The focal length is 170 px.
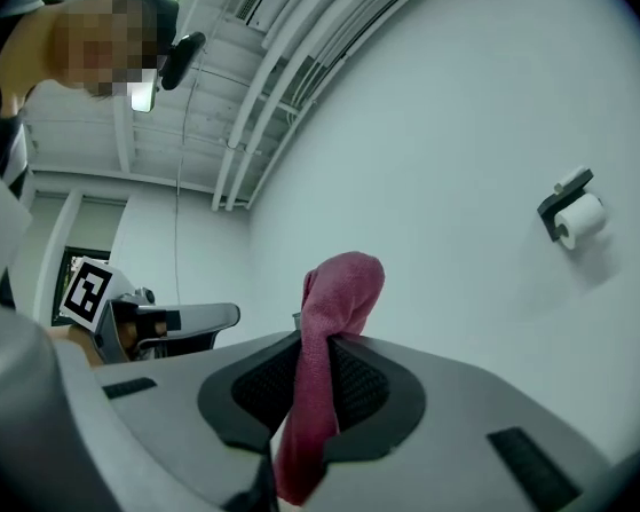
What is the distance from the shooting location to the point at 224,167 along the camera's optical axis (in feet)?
4.746

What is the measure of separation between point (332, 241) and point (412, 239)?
0.423m

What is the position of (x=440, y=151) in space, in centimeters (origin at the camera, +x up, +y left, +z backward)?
(35.9, -42.4, -47.5)

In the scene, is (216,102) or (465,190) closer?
(465,190)

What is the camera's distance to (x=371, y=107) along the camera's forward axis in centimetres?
70.8

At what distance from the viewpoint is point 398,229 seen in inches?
24.04

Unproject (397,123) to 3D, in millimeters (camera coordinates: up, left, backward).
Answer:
(575, -344, -599)

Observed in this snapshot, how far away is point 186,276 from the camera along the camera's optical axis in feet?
4.907

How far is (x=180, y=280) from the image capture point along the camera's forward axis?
1.448m

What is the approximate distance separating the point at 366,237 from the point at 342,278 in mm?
655

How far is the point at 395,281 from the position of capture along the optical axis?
61.2cm

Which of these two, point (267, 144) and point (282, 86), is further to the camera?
point (267, 144)

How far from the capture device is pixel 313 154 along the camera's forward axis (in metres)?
1.106

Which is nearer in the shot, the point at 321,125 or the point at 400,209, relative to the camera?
the point at 400,209

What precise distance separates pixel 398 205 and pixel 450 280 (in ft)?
1.061

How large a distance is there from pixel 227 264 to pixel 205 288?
1.197 feet

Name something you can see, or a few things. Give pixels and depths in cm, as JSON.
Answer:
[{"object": "pink-red terry cloth", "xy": [341, 284], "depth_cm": 10.7}]

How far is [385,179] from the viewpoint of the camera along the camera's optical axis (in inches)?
26.01
